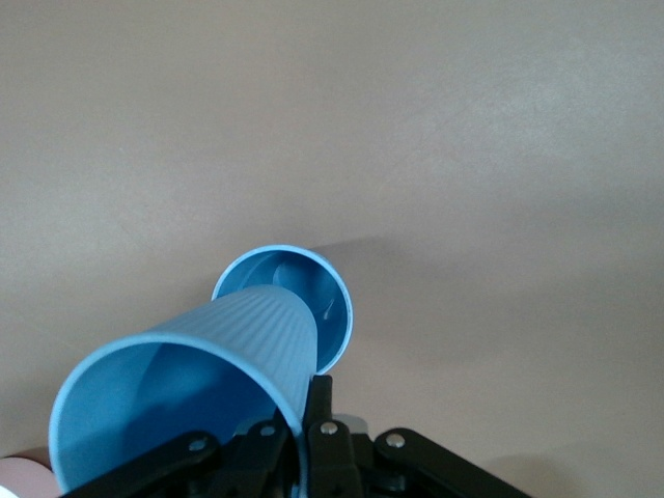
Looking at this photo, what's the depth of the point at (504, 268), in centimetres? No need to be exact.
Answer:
32cm
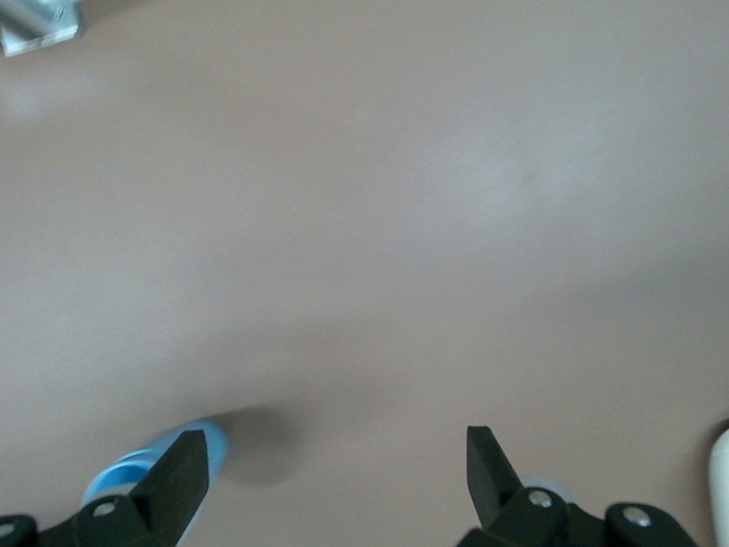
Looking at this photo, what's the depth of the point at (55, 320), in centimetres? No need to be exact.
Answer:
48cm
